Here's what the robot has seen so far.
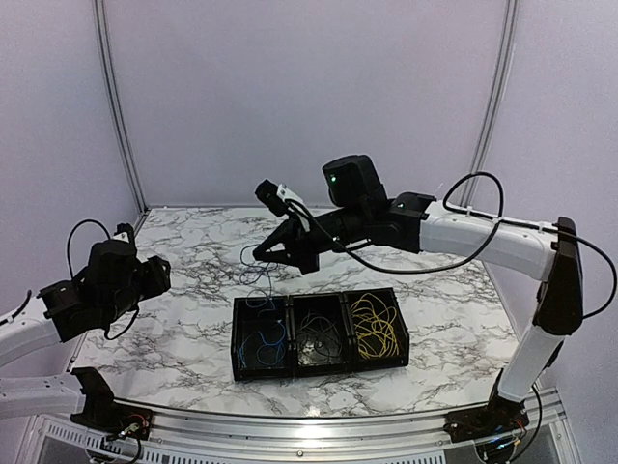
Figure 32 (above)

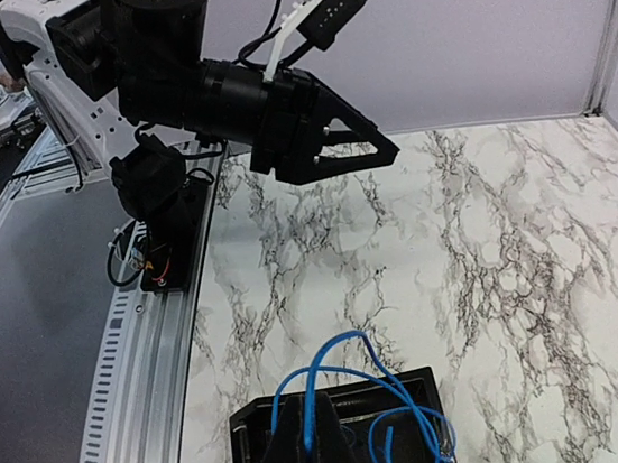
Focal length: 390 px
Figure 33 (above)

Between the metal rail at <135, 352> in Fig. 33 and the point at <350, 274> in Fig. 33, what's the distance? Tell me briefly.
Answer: About 27.2 centimetres.
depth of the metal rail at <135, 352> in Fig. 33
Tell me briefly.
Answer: Around 41.4 centimetres.
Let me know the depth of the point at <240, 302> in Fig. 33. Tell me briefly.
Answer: 44.0 centimetres from the camera.
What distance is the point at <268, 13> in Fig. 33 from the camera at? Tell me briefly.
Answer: The depth is 50.3 centimetres.
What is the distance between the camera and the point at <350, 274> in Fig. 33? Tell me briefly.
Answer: Estimated at 44.1 centimetres.
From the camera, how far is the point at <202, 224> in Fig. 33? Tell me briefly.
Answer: Close to 53.2 centimetres.
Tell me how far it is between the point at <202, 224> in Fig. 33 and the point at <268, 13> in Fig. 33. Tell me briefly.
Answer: About 32.5 centimetres apart.
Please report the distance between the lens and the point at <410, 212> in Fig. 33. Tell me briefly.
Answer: Close to 48.7 centimetres.
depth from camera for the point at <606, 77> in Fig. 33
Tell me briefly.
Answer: About 53.6 centimetres from the camera.
